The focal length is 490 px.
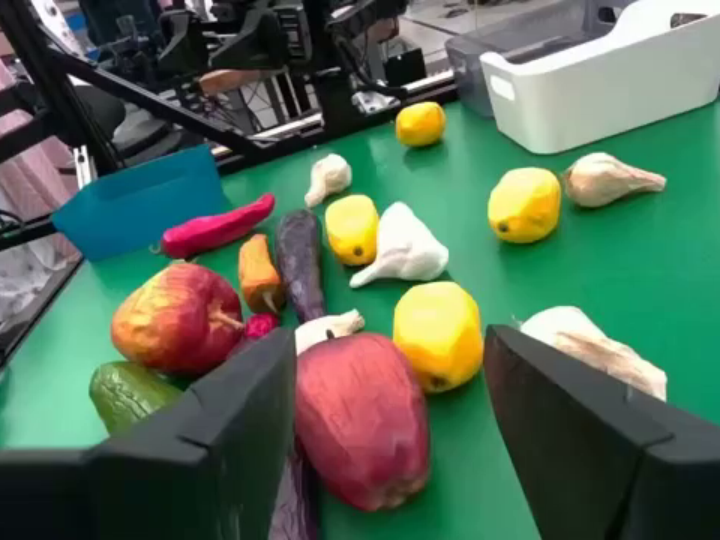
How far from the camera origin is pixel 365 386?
211 millimetres

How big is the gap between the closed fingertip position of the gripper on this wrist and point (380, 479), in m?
0.109

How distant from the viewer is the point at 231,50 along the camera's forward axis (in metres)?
0.470

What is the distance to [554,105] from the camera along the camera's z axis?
45.2cm

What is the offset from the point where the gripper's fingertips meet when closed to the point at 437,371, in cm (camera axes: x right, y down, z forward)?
(3.4, 3.4, 14.2)

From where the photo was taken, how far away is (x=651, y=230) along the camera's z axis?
0.342m

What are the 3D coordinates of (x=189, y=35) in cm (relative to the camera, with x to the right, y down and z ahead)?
(-18.4, -25.4, 51.5)

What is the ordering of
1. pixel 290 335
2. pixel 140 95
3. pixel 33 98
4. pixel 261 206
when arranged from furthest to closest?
pixel 33 98 → pixel 140 95 → pixel 261 206 → pixel 290 335

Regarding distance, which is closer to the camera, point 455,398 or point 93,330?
point 455,398

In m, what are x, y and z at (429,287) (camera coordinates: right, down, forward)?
(0.040, 0.010, 0.286)

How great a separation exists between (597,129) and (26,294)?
324.3 centimetres

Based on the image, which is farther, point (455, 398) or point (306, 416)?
point (455, 398)

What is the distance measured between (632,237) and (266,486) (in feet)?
1.099

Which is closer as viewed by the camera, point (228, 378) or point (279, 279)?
point (228, 378)

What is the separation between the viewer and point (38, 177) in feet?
9.491

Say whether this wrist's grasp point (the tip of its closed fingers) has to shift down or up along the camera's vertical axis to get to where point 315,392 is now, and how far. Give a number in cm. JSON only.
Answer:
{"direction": "down", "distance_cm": 3.6}

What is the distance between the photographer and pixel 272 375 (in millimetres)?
83

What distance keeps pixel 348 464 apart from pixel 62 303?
0.448 meters

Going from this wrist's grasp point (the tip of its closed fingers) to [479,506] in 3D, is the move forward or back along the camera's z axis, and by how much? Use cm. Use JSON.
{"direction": "forward", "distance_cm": 10.5}

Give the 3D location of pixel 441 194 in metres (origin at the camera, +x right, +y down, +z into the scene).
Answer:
(0.079, -0.073, 0.476)

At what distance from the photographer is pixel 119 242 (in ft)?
1.925

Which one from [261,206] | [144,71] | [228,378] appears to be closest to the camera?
[228,378]

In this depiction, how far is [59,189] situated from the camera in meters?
3.061

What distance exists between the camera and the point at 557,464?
3.06 inches

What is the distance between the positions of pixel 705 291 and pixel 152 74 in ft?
7.383

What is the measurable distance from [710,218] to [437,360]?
0.748 ft

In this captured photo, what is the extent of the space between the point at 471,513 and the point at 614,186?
0.268 metres
